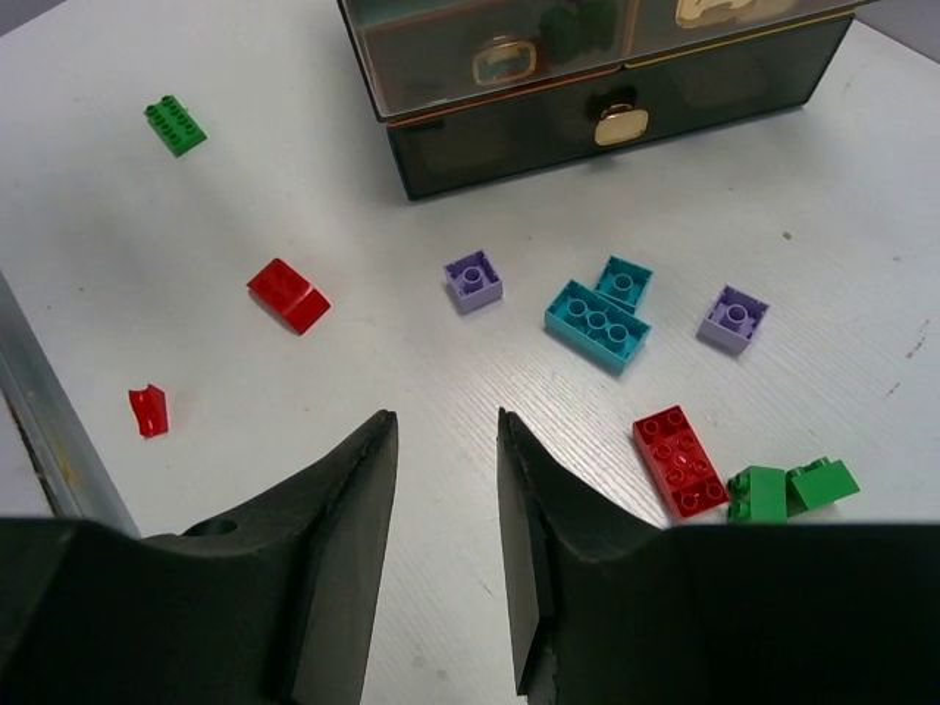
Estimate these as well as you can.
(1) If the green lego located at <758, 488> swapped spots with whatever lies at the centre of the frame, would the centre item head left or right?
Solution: Right
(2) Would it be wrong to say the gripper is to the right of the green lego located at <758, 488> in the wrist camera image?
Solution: Yes
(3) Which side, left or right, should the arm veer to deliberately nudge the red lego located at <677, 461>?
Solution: Right
